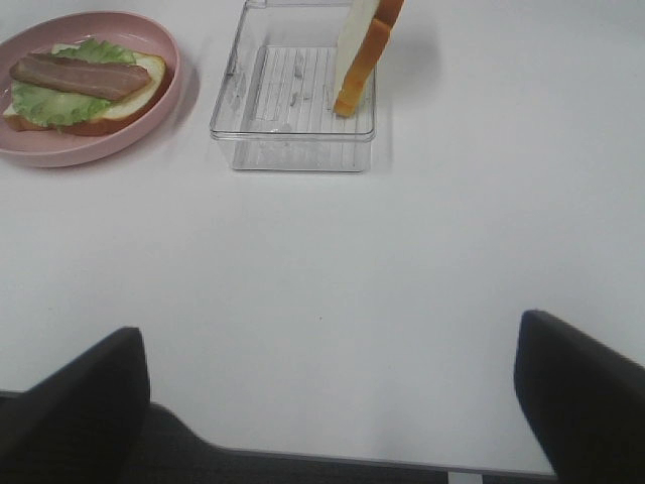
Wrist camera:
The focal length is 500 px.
The sideways correction needed to align the end effector with the bread slice @ (364, 37) is 1.5 in to the right.
The lateral offset of the plate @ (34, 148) from the gripper fingertips is 9.7 in to the left.
Projected onto the approach axis, the distance from the fingertips to the bread slice @ (364, 37) comes to 12.3 in.
In the tool frame, the up-or-down offset from the tool line to the bread slice @ (364, 37) is 2.6 in up.
